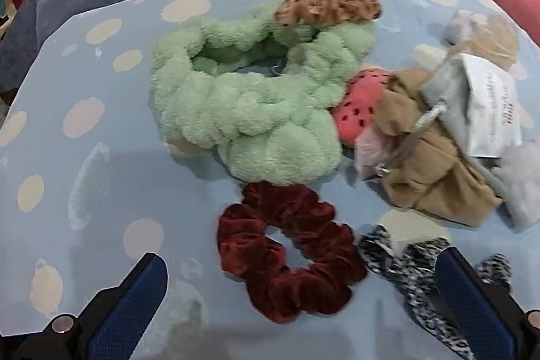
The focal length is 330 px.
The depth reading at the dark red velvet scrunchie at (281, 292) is 0.159 meters.
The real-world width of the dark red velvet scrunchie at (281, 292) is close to 0.062 meters.
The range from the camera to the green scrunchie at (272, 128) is 0.184 meters.
